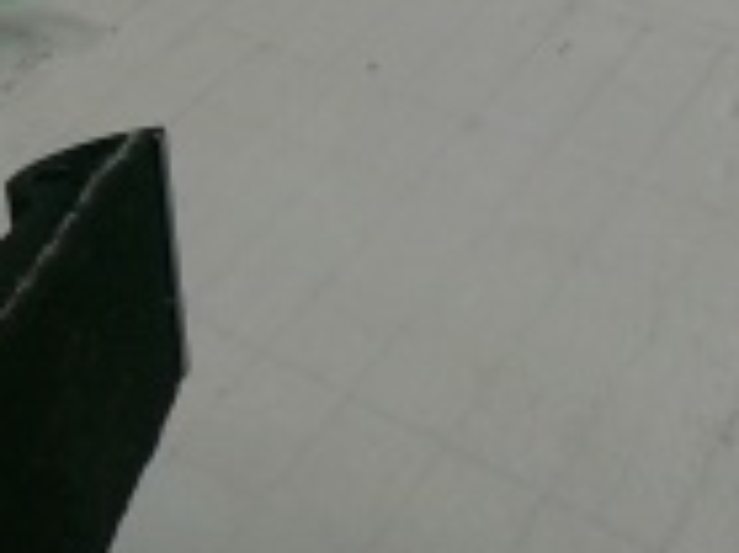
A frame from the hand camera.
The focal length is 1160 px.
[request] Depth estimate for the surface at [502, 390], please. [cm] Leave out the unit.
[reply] 20.3
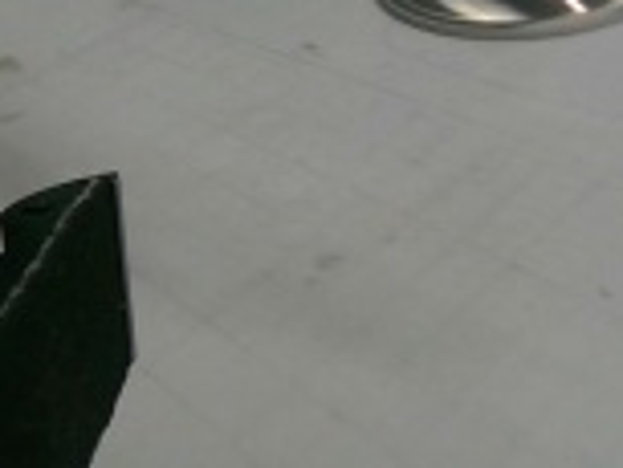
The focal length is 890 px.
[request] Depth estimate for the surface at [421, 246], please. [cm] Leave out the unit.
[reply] 27.7
